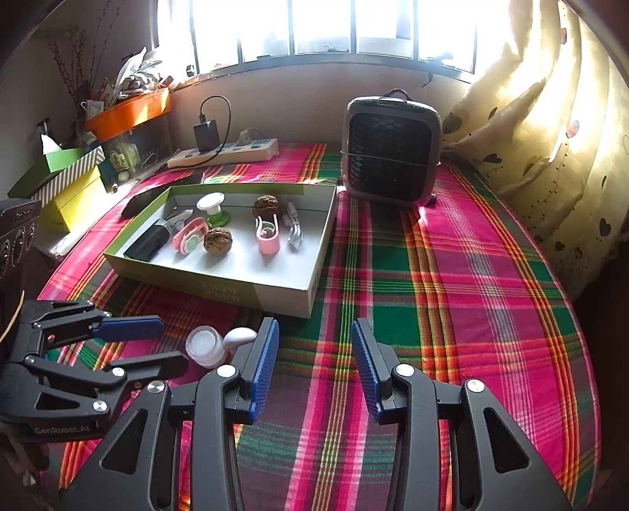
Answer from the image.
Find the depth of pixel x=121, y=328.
13.0 centimetres
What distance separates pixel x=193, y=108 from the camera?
52.2 centimetres
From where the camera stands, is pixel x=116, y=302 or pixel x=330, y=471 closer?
pixel x=330, y=471
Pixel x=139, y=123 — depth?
41.3 centimetres
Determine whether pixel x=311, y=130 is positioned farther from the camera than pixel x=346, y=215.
yes
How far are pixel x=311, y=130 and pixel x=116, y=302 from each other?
52.9 centimetres
